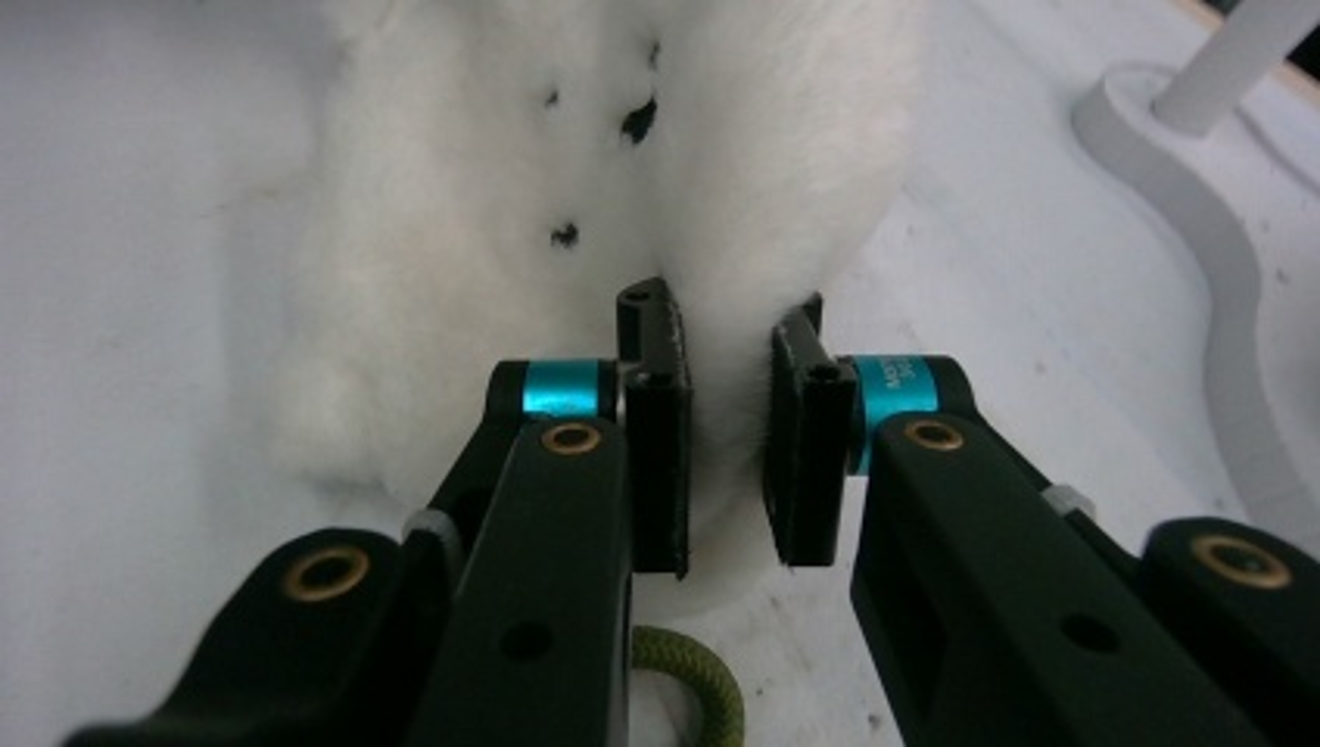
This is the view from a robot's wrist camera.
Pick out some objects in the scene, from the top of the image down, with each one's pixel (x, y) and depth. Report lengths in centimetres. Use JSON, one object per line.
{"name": "white plastic stand", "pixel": [1184, 144], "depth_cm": 22.0}
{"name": "green rope", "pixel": [683, 658], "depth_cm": 11.6}

